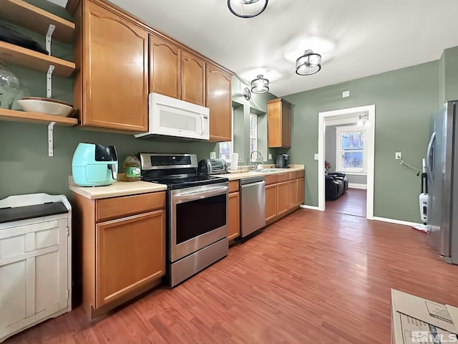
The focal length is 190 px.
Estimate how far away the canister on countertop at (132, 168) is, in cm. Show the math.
Edge pixels: (131, 154), (131, 181)
Real size ≈ 26.1 cm
Size in pixels = 181 - 154 = 27 px
Distance from the camera = focal length * real size / size in pixels = 190 * 26.1 / 27 = 183.7 cm
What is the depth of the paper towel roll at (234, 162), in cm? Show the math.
Edge pixels: (235, 152), (233, 170)
Real size ≈ 29.5 cm
Size in pixels = sqrt((235 - 233)^2 + (170 - 152)^2) = 18 px
Distance from the camera = focal length * real size / size in pixels = 190 * 29.5 / 18 = 311.4 cm
